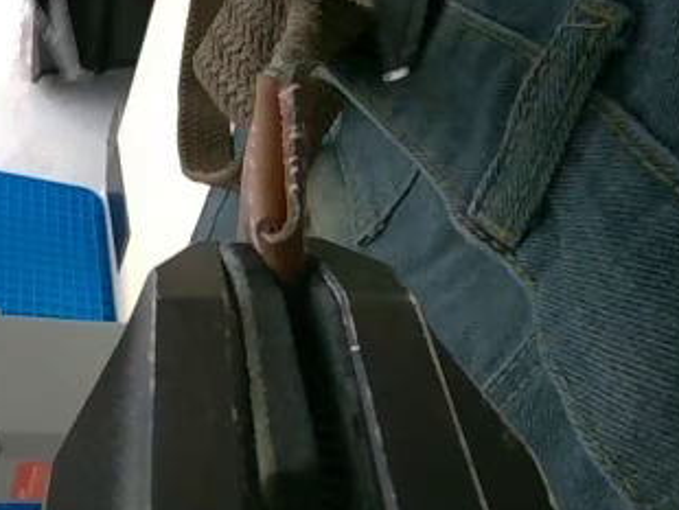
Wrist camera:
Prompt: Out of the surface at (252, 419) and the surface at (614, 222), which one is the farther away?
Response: surface at (614, 222)

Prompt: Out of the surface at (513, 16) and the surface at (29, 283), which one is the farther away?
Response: surface at (29, 283)

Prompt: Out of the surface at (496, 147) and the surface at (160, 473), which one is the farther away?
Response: surface at (496, 147)

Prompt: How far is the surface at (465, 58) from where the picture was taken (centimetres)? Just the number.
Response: 23.2

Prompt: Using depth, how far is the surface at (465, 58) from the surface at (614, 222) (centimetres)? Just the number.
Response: 6.8

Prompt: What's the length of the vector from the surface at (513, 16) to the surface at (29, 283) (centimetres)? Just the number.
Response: 57.0

